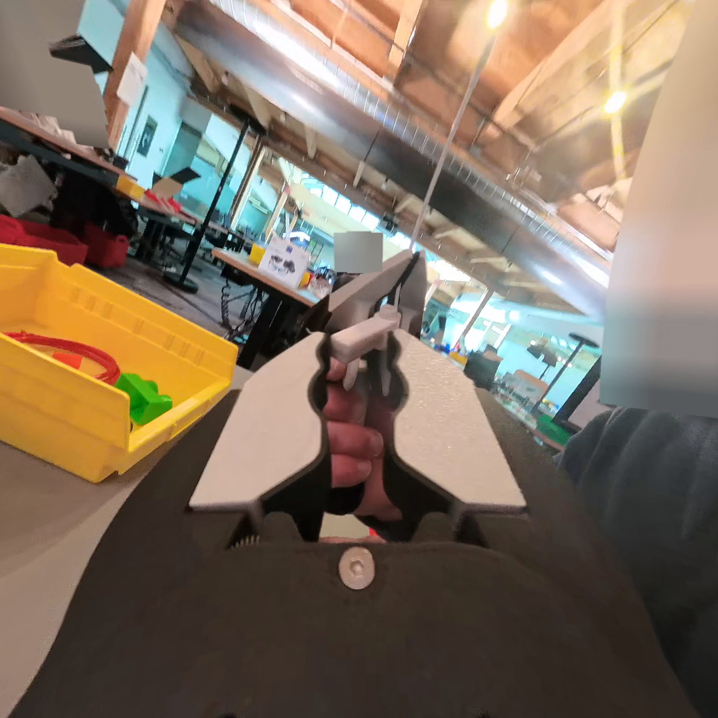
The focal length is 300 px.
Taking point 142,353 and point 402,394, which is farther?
point 142,353

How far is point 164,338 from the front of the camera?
17.02 inches

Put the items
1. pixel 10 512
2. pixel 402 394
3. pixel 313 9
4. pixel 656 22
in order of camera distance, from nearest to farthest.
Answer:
pixel 402 394, pixel 10 512, pixel 656 22, pixel 313 9

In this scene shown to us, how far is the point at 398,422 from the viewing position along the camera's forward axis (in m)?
0.081

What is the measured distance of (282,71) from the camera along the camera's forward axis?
3.437 metres

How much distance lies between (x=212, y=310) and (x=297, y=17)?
317.5cm

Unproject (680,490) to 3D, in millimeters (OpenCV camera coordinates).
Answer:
(252, 103, 236)

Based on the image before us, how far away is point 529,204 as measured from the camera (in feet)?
11.830

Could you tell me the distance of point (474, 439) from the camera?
0.076m

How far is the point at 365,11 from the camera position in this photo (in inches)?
120.56

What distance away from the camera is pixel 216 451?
0.240 ft

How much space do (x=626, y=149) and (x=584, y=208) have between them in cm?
92.1

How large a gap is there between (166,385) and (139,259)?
407.1 cm

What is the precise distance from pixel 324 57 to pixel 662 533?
418.4 centimetres

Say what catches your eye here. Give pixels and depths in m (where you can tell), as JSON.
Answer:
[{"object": "red cord coil", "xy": [77, 349]}, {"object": "green block", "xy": [143, 396], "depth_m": 0.348}, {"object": "yellow plastic bin", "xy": [186, 365], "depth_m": 0.438}]

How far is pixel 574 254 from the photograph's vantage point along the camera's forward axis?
383.5 centimetres

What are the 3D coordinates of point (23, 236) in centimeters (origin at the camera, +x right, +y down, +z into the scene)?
(-202.8, -74.3, 182.2)

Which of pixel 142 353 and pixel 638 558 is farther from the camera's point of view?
pixel 142 353
